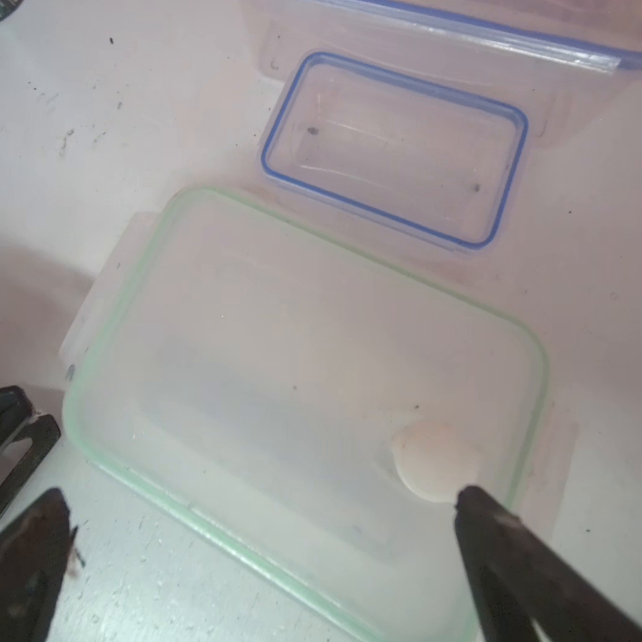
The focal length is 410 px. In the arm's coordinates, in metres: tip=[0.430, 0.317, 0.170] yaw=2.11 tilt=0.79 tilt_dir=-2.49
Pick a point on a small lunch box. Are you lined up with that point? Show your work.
Small lunch box: pixel (390, 154)
Going straight down, the gripper lands at: (289, 462)
Offset right in the picture ≈ 0.071 m
Offset up in the picture ≈ 0.186 m
Picture right, in the arm's axes = (cos(yaw), sin(yaw)) = (cos(2.11), sin(2.11)) = (-0.513, 0.858)
Picture up, in the arm's axes = (-sin(yaw), cos(yaw)) = (-0.858, -0.513)
Move = offset right · picture right + offset up · picture up = 0.071 · (-0.513, 0.858) + 0.186 · (-0.858, -0.513) = (-0.196, -0.035) m
New position = tip + move = (0.430, 0.317) + (-0.196, -0.035) = (0.234, 0.282) m
Distance to move = √((-0.196)² + (-0.035)²) = 0.199 m
Lined up (within 0.02 m)? 0.199 ≥ 0.02, so no
